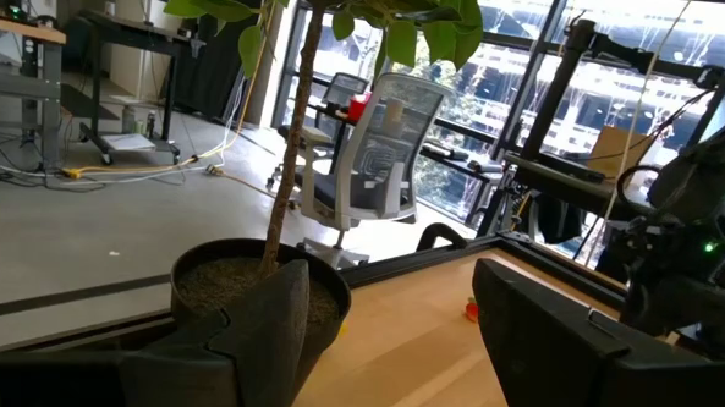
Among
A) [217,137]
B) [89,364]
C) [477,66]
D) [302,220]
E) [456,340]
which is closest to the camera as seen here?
[89,364]

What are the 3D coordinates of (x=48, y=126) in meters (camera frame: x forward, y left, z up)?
(2.250, 1.817, 0.445)

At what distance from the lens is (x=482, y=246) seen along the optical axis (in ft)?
2.415

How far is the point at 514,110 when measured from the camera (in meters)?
3.461

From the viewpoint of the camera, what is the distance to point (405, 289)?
516mm

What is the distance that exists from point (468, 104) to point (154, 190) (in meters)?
2.630

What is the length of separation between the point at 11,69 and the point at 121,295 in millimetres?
1842

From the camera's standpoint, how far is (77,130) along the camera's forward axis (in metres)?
2.854

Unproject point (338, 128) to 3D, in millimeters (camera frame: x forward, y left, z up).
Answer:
(2349, 145, 439)

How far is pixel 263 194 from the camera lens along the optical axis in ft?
9.686

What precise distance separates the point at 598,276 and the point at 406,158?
1189 millimetres

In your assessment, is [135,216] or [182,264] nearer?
[182,264]

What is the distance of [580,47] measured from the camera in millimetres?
1025

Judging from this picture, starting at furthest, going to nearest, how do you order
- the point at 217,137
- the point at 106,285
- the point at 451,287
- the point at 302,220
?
the point at 217,137, the point at 302,220, the point at 106,285, the point at 451,287

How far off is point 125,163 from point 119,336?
9.512ft

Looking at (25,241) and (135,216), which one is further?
(135,216)

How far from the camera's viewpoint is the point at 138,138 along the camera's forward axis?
293.4cm

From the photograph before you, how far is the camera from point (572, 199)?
1028 mm

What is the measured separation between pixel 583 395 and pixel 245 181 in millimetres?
3171

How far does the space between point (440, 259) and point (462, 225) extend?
9.427 ft

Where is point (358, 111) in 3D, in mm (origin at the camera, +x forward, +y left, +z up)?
(2246, 22, 516)

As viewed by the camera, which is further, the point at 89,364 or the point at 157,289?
the point at 157,289

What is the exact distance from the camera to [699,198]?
0.385 m
